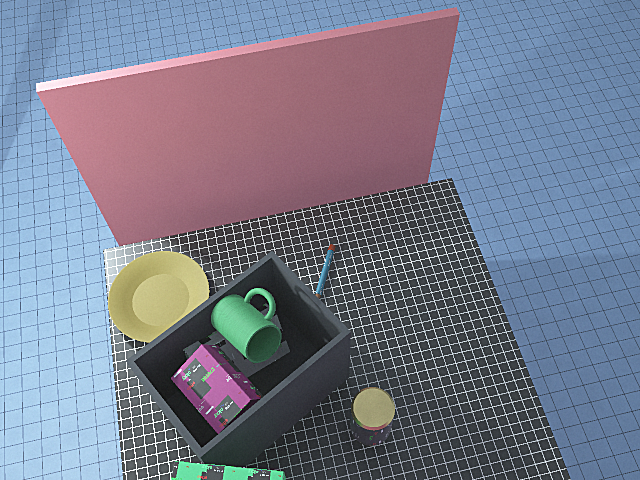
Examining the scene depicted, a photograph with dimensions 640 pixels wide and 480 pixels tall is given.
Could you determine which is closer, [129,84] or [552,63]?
[129,84]

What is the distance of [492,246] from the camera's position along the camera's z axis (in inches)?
89.06

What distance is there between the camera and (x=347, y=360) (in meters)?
1.248

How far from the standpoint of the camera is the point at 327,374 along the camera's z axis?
1.220 meters

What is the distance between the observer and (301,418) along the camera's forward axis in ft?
4.260

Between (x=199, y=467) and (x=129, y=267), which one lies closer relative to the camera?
(x=199, y=467)

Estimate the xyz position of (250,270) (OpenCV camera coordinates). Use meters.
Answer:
(-0.117, 0.051, 1.205)

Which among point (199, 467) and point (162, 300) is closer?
point (199, 467)

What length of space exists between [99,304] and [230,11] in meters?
1.308

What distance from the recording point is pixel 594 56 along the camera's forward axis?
8.721ft

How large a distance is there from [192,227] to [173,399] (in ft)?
1.742

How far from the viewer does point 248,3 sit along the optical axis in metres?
2.840

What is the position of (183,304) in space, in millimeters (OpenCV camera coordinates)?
(-270, 128, 1414)

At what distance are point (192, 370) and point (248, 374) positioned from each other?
5.48 inches

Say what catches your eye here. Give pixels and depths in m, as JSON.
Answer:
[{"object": "mug", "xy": [246, 323], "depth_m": 1.129}, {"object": "box", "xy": [216, 386], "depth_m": 1.121}]

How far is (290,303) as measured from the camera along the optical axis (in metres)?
1.306

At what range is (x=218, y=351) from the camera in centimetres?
117.5

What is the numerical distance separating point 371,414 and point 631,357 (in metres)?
1.201
